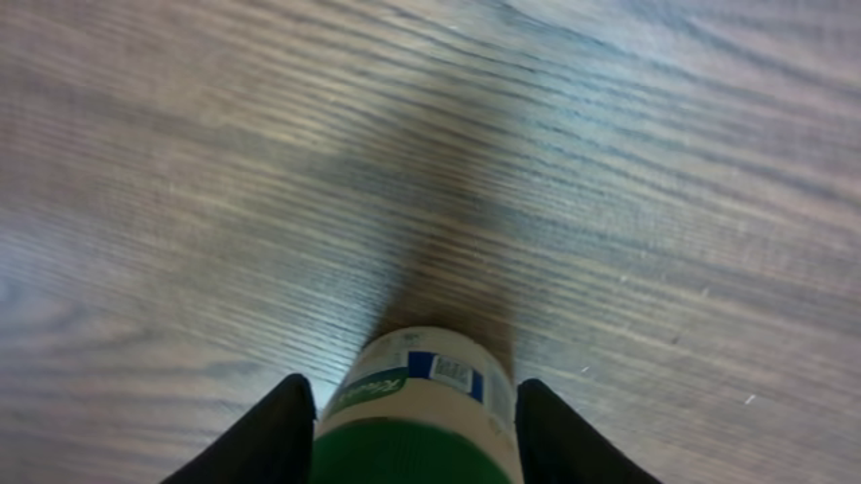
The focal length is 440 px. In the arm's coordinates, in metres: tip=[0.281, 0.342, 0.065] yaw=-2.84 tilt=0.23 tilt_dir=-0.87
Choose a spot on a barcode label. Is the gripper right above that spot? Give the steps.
Barcode label: at (450, 371)
Going straight down, the gripper lands at: (445, 291)
Error right in the image: about 0.004 m
Error up in the image: about -0.011 m
Image right, in the arm's axes = (cos(yaw), sin(yaw)) = (cos(-2.84), sin(-2.84)) = (-0.955, -0.297)
Image up, in the arm's axes = (-sin(yaw), cos(yaw)) = (0.297, -0.955)
Move = error right * image right + error up * image up = 0.004 * (-0.955, -0.297) + (-0.011) * (0.297, -0.955) = (-0.007, 0.009) m
Target = tip + move = (0.281, 0.342) + (-0.007, 0.009) = (0.274, 0.351) m
Distance to move = sqrt((-0.007)^2 + 0.009^2) = 0.011 m
Lined up (within 0.02 m)? 0.011 < 0.02, so yes
